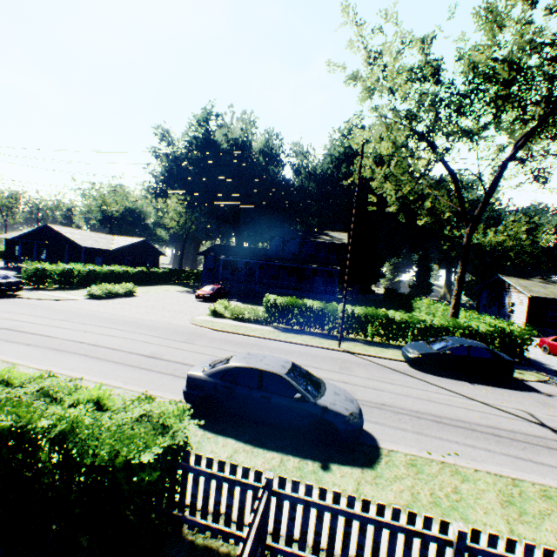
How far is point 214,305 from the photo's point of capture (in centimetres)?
2203

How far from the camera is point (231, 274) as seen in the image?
41.5 m

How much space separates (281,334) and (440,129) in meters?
17.8

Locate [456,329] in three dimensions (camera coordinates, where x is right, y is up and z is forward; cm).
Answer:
(1143, -327, 1789)

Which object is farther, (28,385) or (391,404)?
(391,404)

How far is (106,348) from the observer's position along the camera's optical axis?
12.2 metres

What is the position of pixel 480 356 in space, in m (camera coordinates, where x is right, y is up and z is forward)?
(9.92, -3.82, 13.66)

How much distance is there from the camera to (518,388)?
1294 cm

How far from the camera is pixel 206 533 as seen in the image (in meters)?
4.36

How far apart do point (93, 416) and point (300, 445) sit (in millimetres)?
4590

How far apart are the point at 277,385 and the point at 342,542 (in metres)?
3.59

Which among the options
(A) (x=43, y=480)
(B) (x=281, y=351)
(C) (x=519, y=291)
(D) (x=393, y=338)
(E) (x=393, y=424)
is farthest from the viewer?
(C) (x=519, y=291)

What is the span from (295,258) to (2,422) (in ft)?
119

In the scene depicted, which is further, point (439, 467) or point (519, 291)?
point (519, 291)

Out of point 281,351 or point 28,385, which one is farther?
point 281,351

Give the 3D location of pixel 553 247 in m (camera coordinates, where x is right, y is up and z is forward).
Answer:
(69.23, 7.77, 70.00)

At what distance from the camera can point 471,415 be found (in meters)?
9.58

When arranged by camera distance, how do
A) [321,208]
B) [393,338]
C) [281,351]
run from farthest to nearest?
[321,208], [393,338], [281,351]

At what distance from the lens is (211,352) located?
13.3 meters

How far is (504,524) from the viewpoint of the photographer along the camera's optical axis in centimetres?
508

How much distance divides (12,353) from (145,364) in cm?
490

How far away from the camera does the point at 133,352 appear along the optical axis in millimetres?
12023

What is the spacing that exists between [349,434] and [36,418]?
6.15 meters
